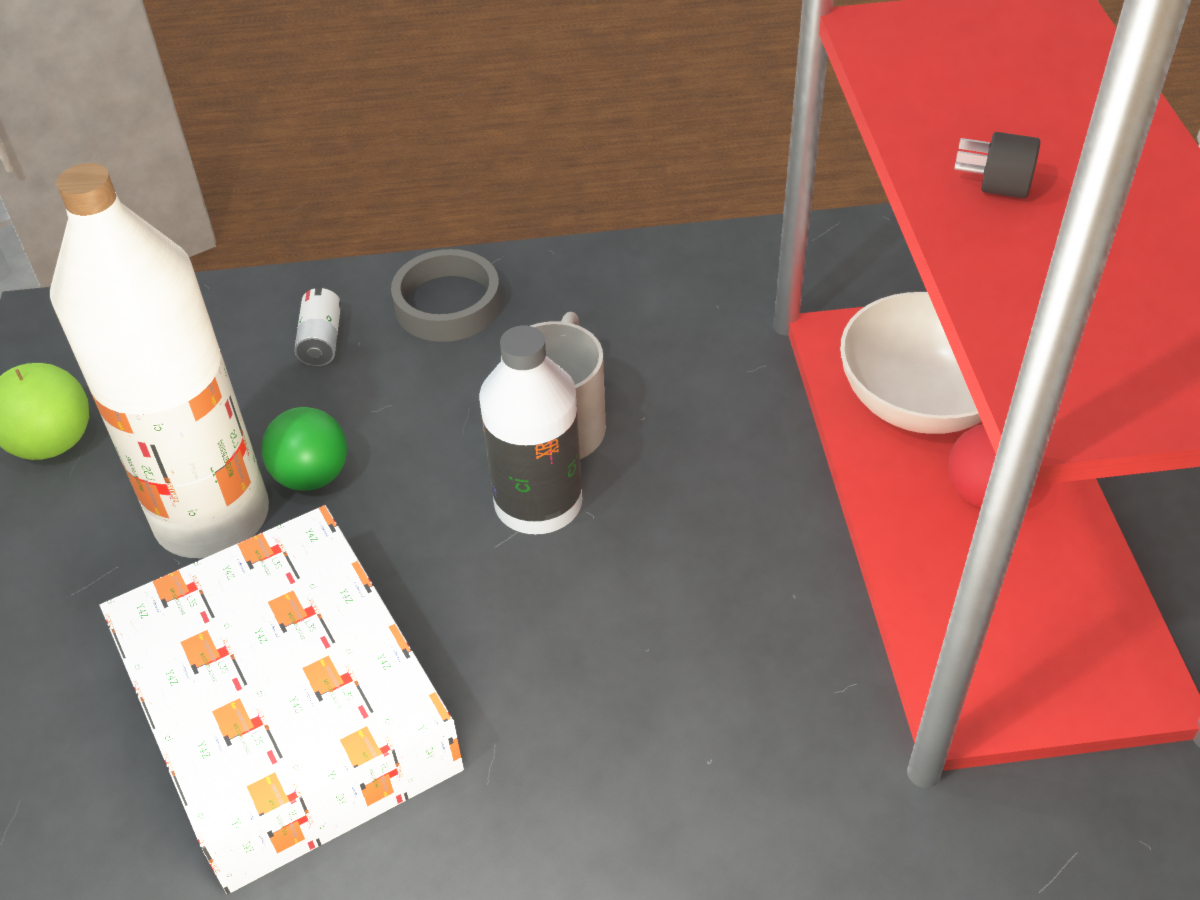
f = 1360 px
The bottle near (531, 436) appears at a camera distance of 93.1 cm.
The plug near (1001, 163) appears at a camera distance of 76.6 cm.
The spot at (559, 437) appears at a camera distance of 94.3 cm.
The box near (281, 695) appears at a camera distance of 85.1 cm.
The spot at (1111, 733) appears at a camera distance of 87.2 cm.
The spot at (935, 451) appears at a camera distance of 103.6 cm.
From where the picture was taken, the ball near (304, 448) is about 100.1 cm away.
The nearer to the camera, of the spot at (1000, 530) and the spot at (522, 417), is the spot at (1000, 530).
